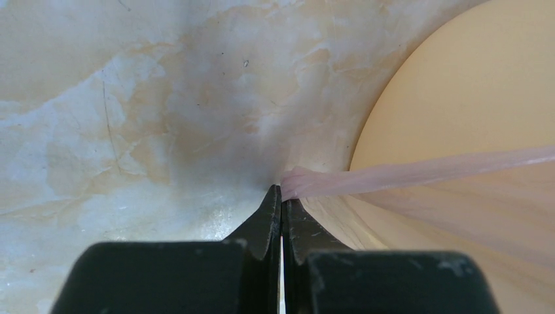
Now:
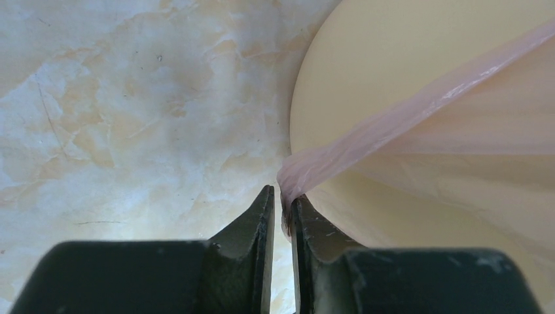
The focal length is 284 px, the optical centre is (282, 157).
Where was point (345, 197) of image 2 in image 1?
hidden
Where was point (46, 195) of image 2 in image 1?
[90, 211]
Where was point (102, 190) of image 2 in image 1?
[151, 208]
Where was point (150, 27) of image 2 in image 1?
[244, 24]
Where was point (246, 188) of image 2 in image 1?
hidden
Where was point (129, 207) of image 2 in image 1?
[177, 227]
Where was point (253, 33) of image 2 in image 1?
[351, 44]
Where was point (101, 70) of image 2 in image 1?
[178, 72]
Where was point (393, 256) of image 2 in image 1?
on the gripper
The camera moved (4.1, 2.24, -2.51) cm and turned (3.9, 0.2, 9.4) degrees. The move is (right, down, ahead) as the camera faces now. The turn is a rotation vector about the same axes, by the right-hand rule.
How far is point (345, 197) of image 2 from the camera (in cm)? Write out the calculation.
In image 1: hidden, so can't triangulate
Estimated depth ≈ 15.3 cm
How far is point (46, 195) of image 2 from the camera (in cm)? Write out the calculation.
In image 1: (90, 211)
Lens distortion: small
Corrected for the turn = (90, 211) rotated by (-3.9, -0.2, -9.4) degrees = (98, 263)
Parallax in y = 263 − 195 = 68 px
Pixels from centre = 263 − 157 = 106 px
Depth = (focal length × move down − pixels from centre × move ahead) ÷ parallax = (284 × 2.24 − 106 × (-2.51)) ÷ 68 = (636.16 − (-266.06)) ÷ 68 = 902.22 ÷ 68 = 13.3 cm
